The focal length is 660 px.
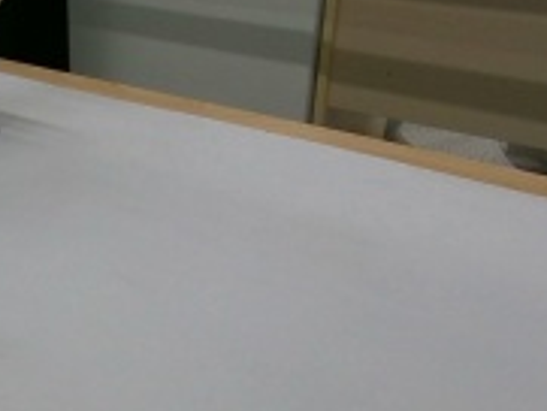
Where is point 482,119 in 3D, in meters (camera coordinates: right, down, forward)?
(0.437, -0.179, 1.472)

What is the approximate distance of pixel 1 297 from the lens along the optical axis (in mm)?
269

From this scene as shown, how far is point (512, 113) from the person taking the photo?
144.1 centimetres

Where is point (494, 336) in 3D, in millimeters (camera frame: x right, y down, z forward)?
(90, 55, 277)

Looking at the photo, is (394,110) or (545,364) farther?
(394,110)

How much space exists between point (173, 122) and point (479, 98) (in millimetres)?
1104

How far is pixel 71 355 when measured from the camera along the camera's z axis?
239 mm

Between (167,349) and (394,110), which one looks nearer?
(167,349)

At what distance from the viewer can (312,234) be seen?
34.6 cm

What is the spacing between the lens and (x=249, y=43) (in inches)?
62.85

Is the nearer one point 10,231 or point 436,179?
point 10,231

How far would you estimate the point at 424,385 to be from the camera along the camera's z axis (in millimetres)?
245

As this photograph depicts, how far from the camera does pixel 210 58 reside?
165.7 centimetres

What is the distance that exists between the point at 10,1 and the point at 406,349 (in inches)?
55.80

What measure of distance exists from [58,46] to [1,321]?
145.6 centimetres

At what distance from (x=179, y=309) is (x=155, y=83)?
5.088 ft

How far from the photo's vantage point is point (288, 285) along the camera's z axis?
0.300m

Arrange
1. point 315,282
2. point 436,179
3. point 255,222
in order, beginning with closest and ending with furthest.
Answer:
point 315,282 < point 255,222 < point 436,179

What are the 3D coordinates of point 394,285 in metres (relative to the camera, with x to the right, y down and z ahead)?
(0.055, 0.037, 0.308)

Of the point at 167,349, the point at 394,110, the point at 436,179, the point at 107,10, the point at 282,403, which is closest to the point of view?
the point at 282,403

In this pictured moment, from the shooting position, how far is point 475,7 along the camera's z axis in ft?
4.542

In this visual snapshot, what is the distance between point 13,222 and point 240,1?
1.330m

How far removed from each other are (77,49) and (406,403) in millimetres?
1779
